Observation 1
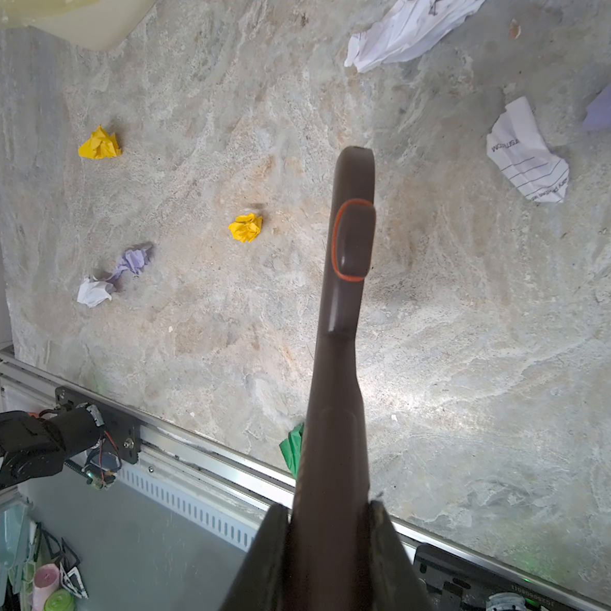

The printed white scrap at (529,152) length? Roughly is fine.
roughly 73mm
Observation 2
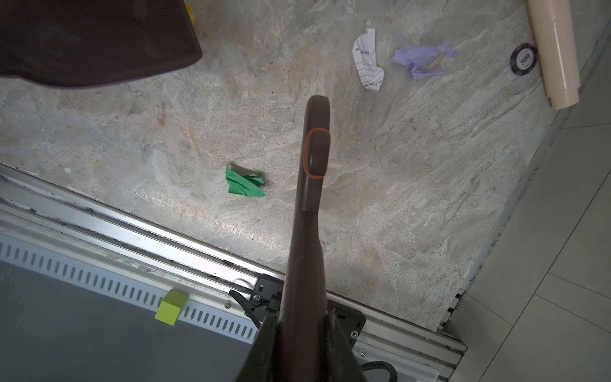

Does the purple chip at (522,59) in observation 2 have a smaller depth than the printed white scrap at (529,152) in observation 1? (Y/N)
N
